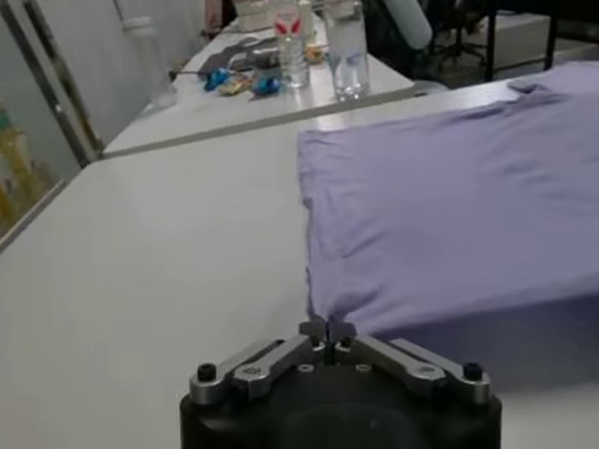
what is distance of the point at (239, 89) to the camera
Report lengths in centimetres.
about 93.3 centimetres
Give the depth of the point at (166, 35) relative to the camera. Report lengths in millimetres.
about 3591 millimetres
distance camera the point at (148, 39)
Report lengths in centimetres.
about 88.6 centimetres
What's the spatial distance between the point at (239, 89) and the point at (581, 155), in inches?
about 28.4 inches
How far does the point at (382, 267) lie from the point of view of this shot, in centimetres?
about 31.2 centimetres
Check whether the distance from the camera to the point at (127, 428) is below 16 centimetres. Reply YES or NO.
NO
